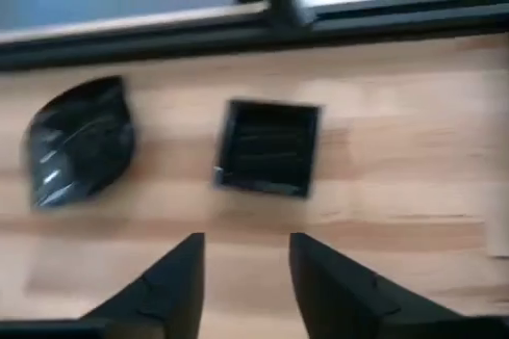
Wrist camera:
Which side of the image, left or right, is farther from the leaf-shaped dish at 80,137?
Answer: right
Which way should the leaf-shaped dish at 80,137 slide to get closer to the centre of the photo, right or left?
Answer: right
